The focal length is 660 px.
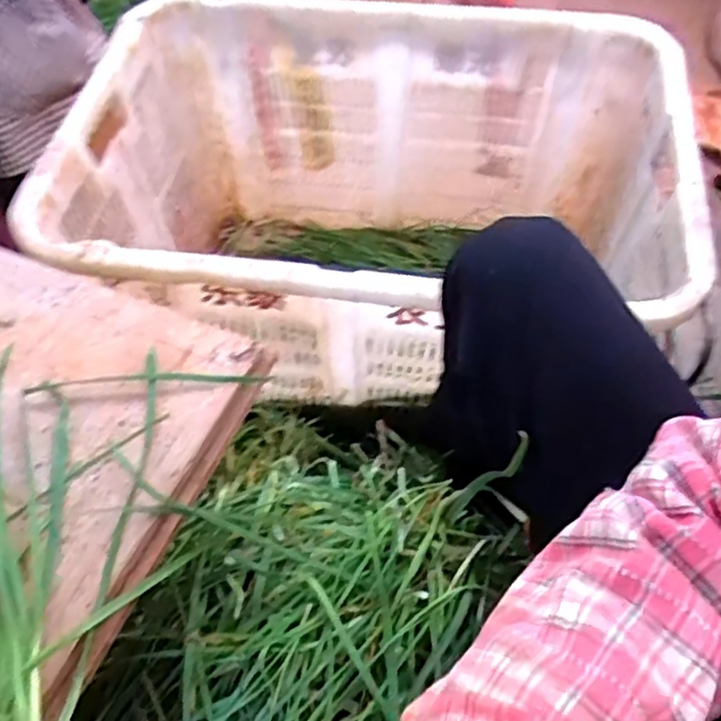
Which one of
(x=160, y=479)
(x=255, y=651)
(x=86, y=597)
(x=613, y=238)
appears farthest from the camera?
(x=613, y=238)

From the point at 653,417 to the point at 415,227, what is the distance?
26.63 inches

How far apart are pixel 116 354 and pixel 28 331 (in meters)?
0.08

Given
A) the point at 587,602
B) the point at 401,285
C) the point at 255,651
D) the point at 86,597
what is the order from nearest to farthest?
the point at 587,602 → the point at 86,597 → the point at 255,651 → the point at 401,285

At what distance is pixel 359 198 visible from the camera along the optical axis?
3.490 feet

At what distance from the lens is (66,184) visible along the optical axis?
0.70 meters

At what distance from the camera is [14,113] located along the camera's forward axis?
868mm

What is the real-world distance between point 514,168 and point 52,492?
78.3 cm

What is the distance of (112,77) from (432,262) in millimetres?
492

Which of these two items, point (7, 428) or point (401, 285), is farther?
point (401, 285)

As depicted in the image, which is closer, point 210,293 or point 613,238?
point 210,293

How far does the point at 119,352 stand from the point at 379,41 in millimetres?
573

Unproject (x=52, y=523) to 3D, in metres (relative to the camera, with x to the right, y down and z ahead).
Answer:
(-0.206, 0.109, 0.431)

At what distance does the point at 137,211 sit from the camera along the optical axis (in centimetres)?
86.7

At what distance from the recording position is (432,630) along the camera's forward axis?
483 mm

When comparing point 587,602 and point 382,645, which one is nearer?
point 587,602

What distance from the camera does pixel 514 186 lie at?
3.297 feet

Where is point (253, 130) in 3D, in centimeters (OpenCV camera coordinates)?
(-16.1, -34.4, 100.8)

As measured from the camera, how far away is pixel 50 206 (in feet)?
2.24

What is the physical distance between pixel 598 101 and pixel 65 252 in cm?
67.4

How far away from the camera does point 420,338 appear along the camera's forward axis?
2.206 ft

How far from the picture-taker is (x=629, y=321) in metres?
0.48

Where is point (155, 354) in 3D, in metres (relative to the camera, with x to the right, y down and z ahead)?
(-0.155, -0.005, 0.494)
